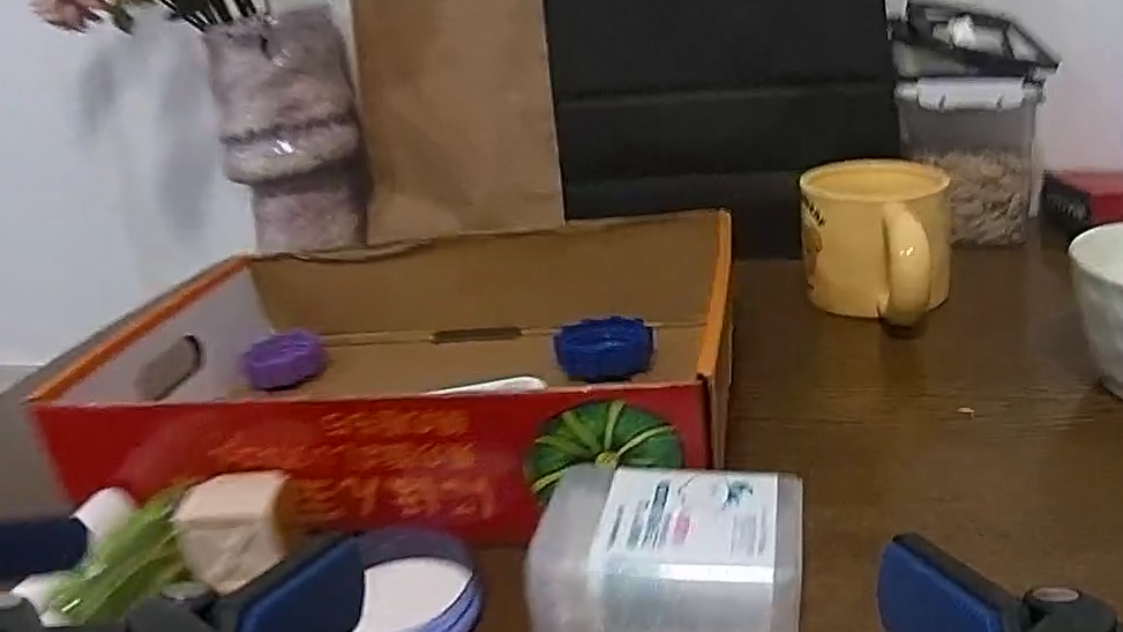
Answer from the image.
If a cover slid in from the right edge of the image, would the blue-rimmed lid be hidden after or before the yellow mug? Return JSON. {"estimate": "after"}
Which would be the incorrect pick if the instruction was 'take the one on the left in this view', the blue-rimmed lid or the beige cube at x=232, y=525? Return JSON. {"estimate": "the blue-rimmed lid"}
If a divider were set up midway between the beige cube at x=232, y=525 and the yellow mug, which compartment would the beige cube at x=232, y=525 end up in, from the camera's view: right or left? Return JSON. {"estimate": "left"}
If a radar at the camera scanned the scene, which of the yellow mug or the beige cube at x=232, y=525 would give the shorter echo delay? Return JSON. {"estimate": "the beige cube"}
